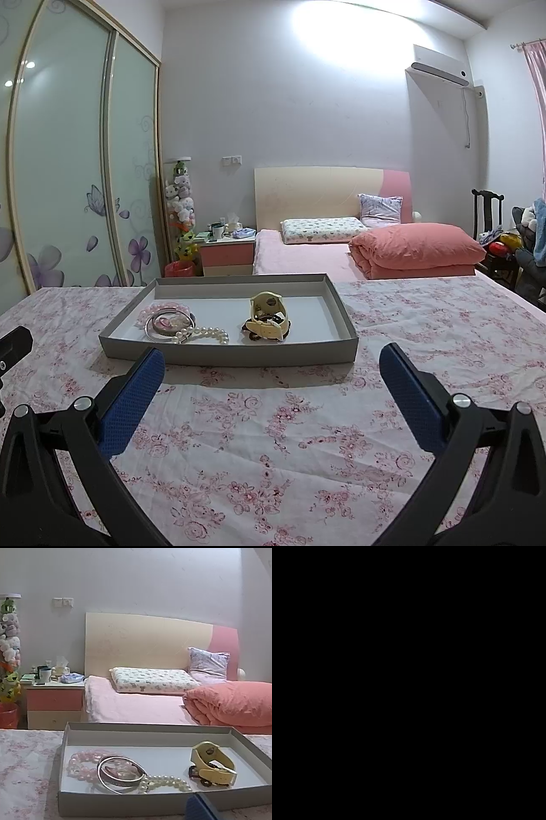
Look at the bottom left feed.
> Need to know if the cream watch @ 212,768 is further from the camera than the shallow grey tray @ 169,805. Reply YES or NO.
YES
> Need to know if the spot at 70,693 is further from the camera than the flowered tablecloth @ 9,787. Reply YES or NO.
YES
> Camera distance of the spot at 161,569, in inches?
90 inches
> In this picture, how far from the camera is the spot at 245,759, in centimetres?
44 centimetres
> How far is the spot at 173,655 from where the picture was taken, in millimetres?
2376 millimetres
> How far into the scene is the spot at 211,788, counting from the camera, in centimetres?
34 centimetres
